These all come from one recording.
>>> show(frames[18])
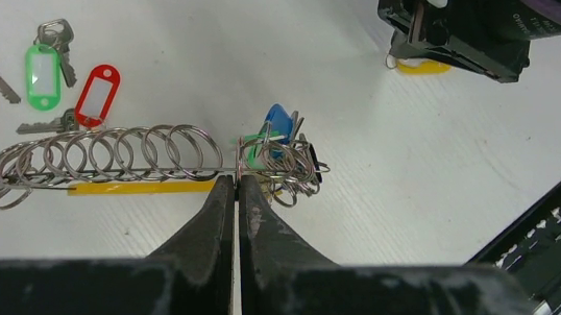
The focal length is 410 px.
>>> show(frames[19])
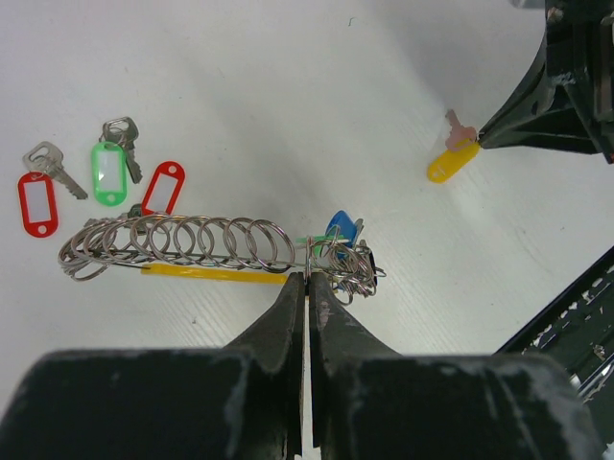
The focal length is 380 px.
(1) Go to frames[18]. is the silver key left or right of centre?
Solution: Left
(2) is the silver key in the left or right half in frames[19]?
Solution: Left
